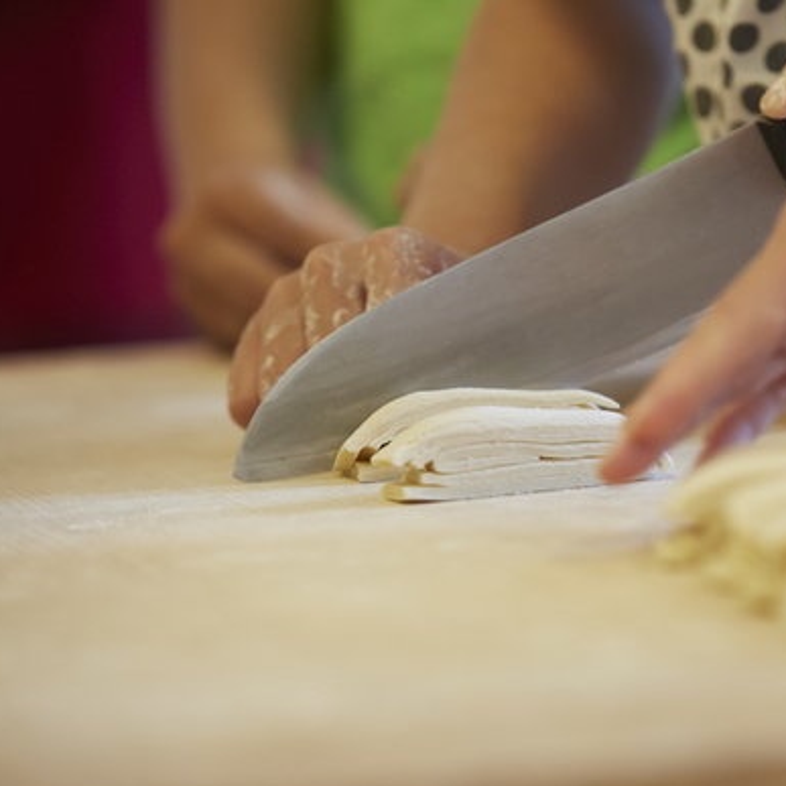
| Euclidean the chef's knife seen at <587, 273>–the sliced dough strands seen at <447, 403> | 7.1 centimetres |
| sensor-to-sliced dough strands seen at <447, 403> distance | 61.0 centimetres |
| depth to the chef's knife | 64.1 centimetres |
